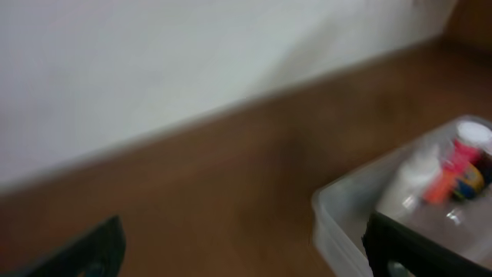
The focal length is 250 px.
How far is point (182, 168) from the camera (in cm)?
46.4
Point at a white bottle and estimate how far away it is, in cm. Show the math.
Pixel: (419, 171)
Edge pixels: (398, 171), (423, 191)
Span in the image = √((423 − 398)² + (191 − 171)²) = 32 px
Actual span ≈ 4.0 cm
Depth = focal length × actual span / span in the image = 250 × 4.0 / 32 = 31.2 cm
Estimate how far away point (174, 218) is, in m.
0.39
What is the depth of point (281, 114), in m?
0.56
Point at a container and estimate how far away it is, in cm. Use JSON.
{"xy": [346, 200], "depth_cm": 34.6}
